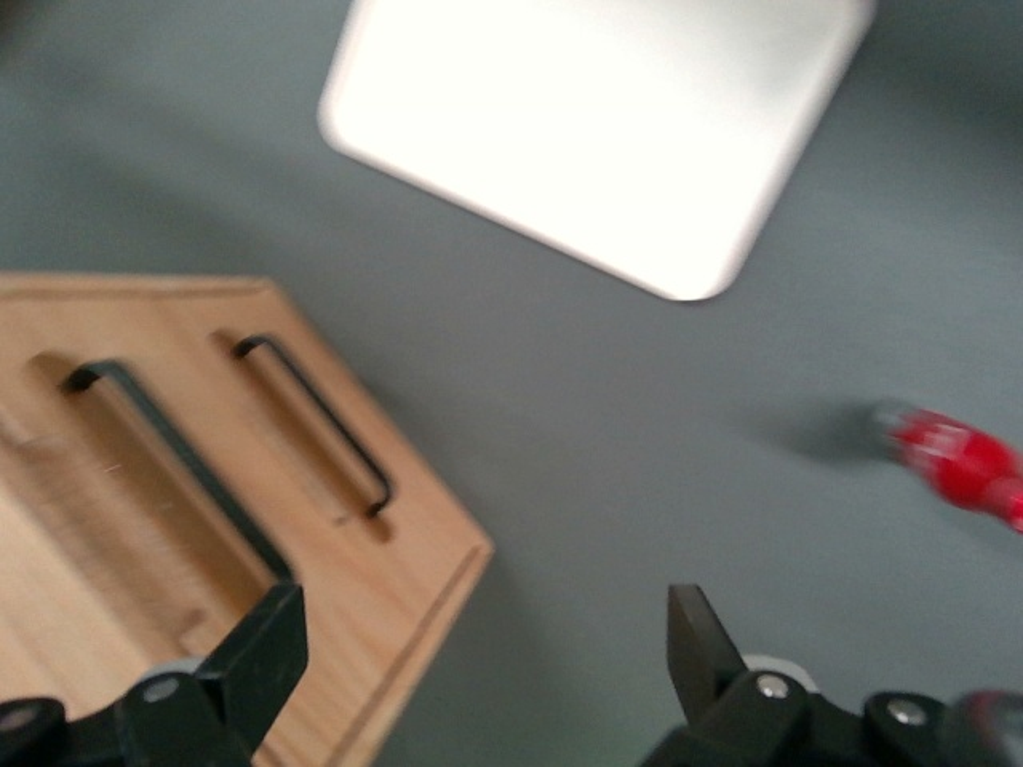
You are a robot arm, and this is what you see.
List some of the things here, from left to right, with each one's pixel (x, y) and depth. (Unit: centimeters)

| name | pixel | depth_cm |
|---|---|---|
| wooden drawer box | [115, 564] | 29.2 |
| white rectangular tray | [651, 144] | 50.3 |
| red bottle | [967, 467] | 41.0 |

